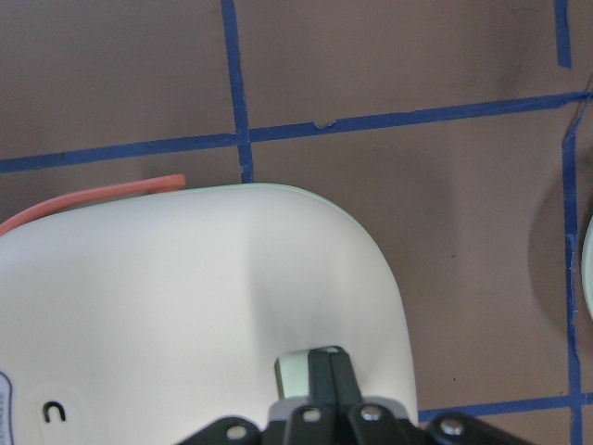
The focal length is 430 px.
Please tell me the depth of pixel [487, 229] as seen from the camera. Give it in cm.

I'd estimate 33.2 centimetres.

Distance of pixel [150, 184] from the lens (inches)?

It's roughly 7.9 inches from the lens.

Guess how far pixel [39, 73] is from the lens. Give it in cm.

31.9 centimetres or so.

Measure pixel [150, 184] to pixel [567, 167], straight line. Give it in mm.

302 millimetres

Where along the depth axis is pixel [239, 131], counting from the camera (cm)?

Pixel [239, 131] sits about 32.4 centimetres away.

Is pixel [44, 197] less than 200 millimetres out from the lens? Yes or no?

no

